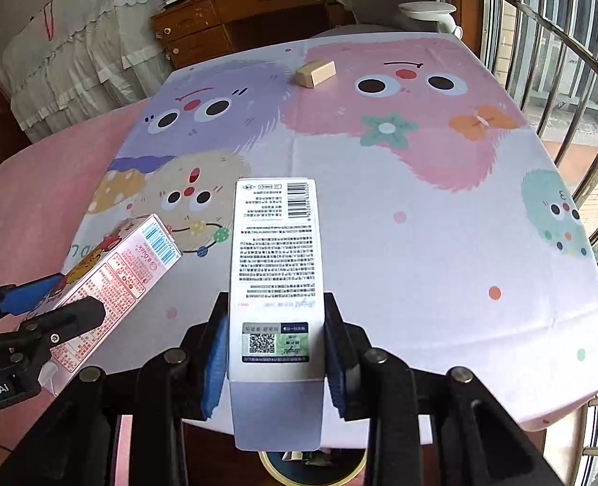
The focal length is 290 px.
1. What's nearer the camera in this picture, the cartoon-printed cloth at x=451, y=256 or the point at x=324, y=328?
(A) the cartoon-printed cloth at x=451, y=256
(B) the point at x=324, y=328
(B)
2. What's nearer the camera in this picture, the point at x=183, y=25 or the point at x=143, y=207?
(A) the point at x=183, y=25
(B) the point at x=143, y=207
(B)
3. What's nearer the camera in this picture, the point at x=193, y=59 or the point at x=73, y=193?
(A) the point at x=73, y=193
(B) the point at x=193, y=59
(A)
